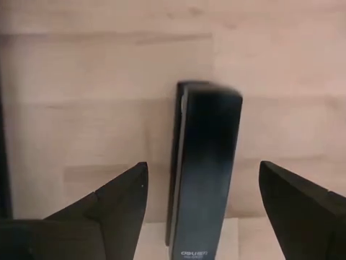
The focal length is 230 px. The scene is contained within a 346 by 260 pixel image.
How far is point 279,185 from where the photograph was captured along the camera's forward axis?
0.084 m

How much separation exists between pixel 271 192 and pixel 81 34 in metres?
0.156

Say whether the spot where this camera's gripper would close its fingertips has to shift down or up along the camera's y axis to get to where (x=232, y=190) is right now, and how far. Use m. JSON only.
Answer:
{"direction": "down", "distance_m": 0.027}

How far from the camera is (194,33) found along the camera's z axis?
0.555ft

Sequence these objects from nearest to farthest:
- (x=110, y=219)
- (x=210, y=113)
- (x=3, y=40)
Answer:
(x=110, y=219) < (x=210, y=113) < (x=3, y=40)

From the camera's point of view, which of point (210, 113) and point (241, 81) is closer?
point (210, 113)

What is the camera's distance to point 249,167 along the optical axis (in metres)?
0.178

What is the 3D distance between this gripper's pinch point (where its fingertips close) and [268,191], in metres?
0.028

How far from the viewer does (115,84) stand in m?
0.169

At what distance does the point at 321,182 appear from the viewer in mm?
182

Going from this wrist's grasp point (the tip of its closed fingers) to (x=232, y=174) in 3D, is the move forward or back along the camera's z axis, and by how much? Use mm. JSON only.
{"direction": "forward", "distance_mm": 69}

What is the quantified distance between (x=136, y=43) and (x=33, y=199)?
0.440 feet

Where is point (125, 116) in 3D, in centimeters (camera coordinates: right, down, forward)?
(-3.4, -1.0, 17.1)

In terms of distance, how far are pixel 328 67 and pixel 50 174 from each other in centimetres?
22.5

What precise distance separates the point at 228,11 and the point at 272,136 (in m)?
0.099

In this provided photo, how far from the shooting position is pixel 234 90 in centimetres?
17.3

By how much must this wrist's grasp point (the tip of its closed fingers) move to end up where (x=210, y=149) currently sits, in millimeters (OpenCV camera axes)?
(4, -9, 10)

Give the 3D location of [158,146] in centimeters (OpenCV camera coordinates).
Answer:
(-1.1, 1.3, 17.4)

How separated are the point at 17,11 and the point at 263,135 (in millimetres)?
195

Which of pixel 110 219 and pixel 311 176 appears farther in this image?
pixel 311 176

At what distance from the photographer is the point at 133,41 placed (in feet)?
0.550

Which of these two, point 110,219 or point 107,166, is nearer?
point 110,219

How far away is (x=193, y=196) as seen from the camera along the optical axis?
12.6cm

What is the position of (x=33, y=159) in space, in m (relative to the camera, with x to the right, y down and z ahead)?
(-0.099, 0.021, 0.170)

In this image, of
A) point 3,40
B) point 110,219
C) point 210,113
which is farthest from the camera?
point 3,40

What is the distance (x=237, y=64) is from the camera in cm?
17.2

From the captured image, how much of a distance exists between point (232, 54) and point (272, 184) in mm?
112
